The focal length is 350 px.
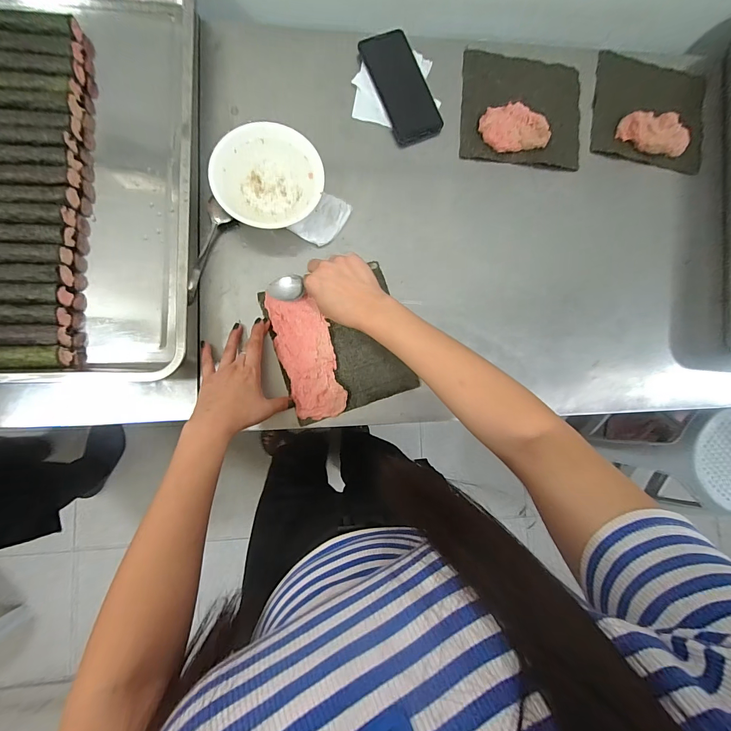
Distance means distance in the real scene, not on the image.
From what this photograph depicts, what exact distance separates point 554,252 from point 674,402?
29.7cm

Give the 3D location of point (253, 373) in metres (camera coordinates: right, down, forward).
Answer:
(-0.138, 0.010, 0.431)

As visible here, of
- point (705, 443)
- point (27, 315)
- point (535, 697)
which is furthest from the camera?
point (705, 443)

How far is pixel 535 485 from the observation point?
0.939 ft

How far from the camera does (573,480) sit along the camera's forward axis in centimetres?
24.8

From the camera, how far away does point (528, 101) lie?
1.787 ft

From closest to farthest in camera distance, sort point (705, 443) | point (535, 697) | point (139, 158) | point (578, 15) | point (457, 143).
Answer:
1. point (535, 697)
2. point (457, 143)
3. point (578, 15)
4. point (139, 158)
5. point (705, 443)

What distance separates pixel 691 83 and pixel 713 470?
88.5 centimetres

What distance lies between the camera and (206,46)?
51.9 centimetres

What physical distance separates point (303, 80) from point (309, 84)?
0.039 feet

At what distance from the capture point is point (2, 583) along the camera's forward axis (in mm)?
1050

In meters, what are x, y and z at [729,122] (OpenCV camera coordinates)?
(0.590, -0.394, 0.565)

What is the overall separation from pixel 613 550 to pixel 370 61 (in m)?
0.669

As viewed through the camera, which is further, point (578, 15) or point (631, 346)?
point (578, 15)

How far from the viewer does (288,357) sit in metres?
0.479

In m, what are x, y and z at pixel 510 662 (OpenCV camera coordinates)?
(0.059, 0.122, 0.143)

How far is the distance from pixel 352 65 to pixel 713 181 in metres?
0.619

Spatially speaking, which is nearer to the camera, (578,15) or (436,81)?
(436,81)

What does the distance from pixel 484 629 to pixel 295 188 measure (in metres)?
0.521

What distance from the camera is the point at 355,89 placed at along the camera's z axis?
0.530 metres

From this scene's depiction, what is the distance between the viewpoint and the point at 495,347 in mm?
523

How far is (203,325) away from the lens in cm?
47.9

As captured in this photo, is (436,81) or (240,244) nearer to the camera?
(240,244)
